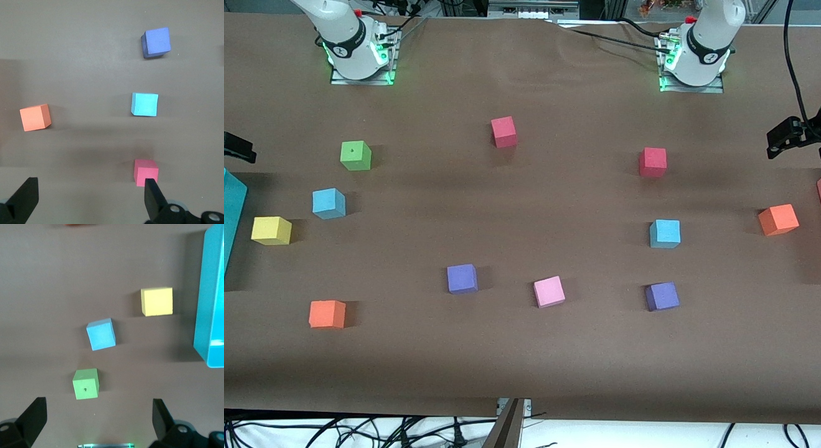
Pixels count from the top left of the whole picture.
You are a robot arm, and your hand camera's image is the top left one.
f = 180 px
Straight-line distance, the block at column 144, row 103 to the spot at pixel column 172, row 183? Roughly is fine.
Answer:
0.29 m
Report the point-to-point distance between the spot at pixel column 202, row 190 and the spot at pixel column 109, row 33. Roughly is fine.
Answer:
0.57 m
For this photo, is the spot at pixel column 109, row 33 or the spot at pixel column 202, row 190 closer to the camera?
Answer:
The spot at pixel column 109, row 33
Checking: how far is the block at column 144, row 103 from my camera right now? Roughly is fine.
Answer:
0.49 m
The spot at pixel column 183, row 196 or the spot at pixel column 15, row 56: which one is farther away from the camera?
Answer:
The spot at pixel column 183, row 196
